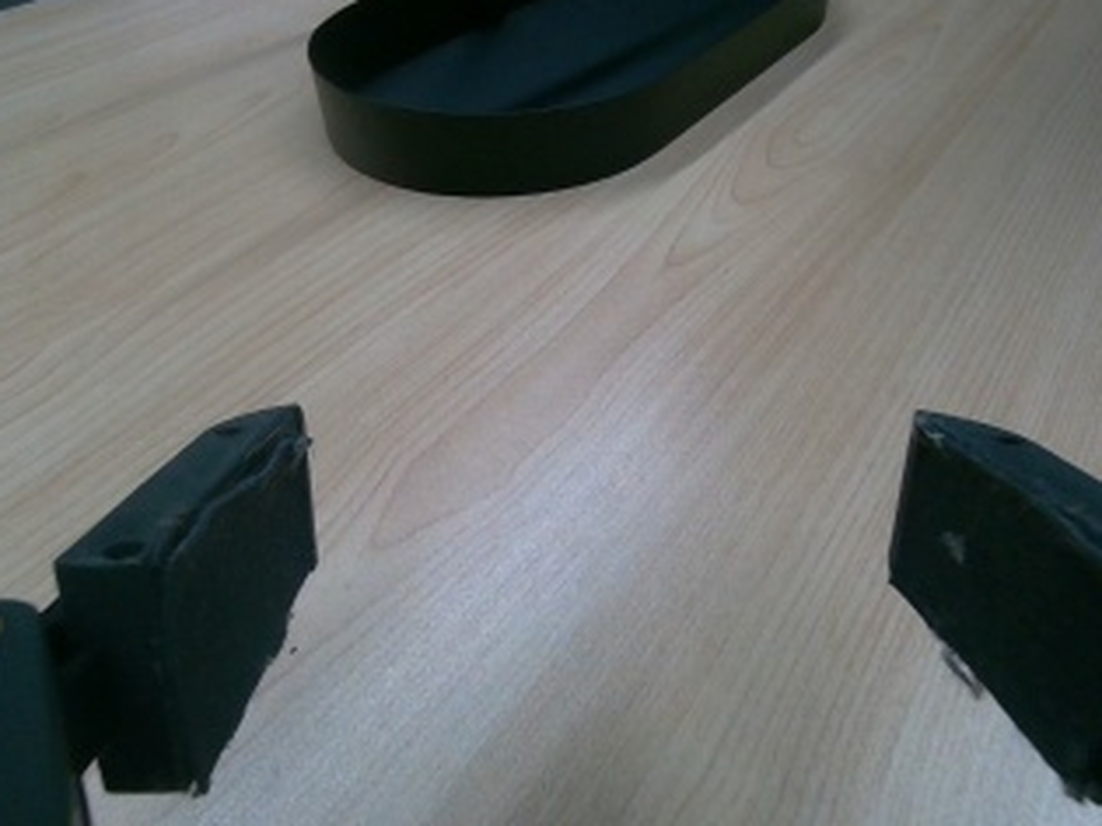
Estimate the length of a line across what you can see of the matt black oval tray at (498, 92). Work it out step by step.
Actual size ≈ 16.4 cm
Opposite edges: (320, 91), (732, 91)
Size in the image = 732 - 320 = 412 px
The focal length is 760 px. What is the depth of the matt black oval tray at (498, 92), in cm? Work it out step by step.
Distance from the camera = focal length × actual size / size in the image = 760 × 16.4 / 412 = 30.3 cm
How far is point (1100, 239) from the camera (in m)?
0.237
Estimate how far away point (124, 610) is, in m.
0.064
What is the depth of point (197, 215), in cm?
27.0
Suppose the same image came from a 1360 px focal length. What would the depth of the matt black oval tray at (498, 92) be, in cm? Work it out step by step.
Distance from the camera = focal length × actual size / size in the image = 1360 × 16.4 / 412 = 54.1 cm
